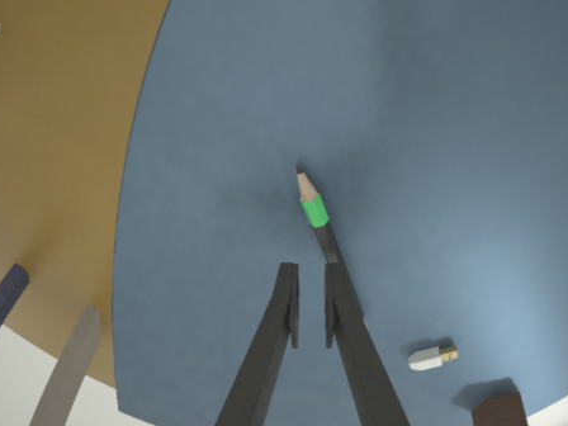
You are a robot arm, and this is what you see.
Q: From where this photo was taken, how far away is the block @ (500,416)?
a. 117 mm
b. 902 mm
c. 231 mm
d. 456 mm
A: c
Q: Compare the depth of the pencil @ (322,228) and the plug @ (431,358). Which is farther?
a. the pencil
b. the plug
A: b
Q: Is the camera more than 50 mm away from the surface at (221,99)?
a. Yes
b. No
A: a
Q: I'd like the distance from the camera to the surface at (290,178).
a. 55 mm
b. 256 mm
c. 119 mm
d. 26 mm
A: c
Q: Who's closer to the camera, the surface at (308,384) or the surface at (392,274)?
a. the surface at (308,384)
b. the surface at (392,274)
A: b
